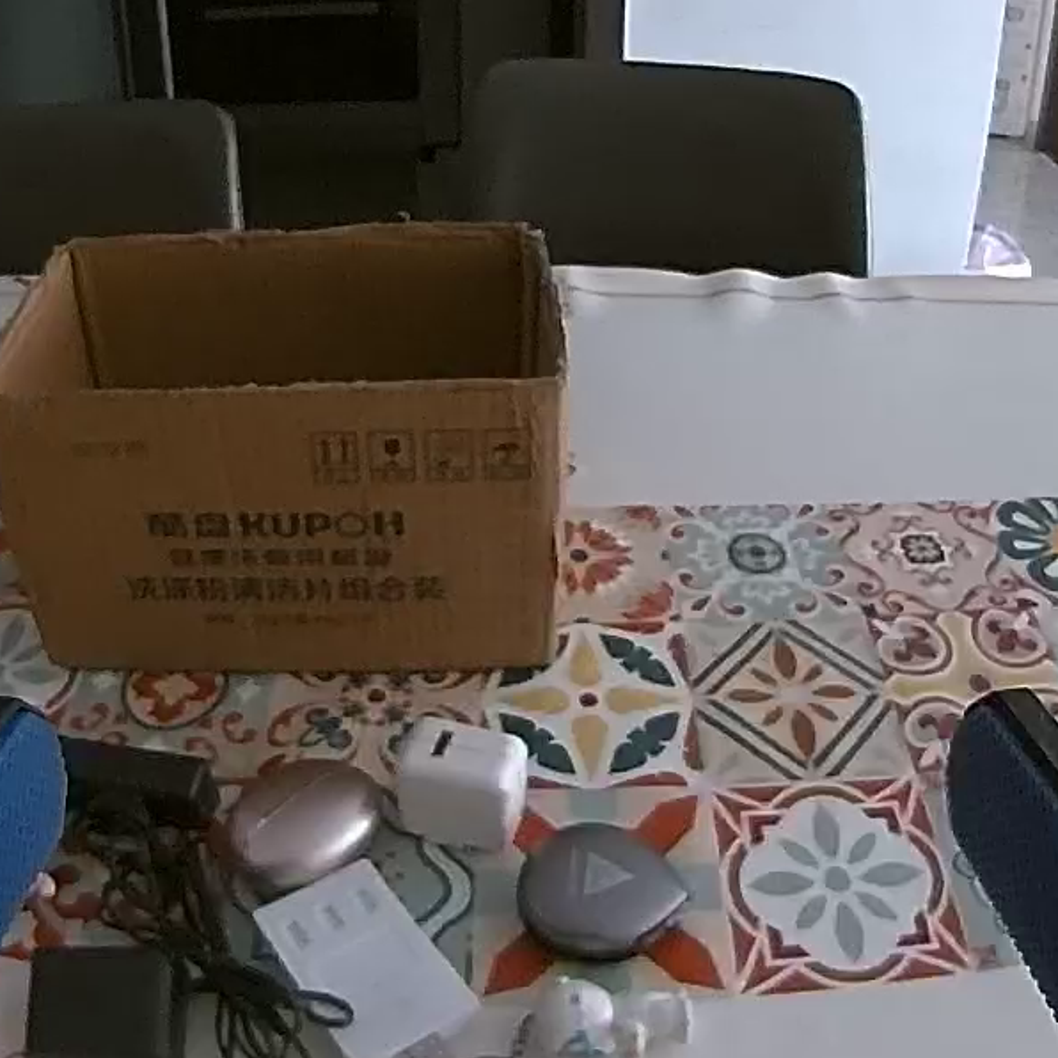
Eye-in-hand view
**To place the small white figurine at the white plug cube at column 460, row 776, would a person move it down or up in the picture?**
Up

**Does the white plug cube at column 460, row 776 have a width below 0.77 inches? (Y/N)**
N

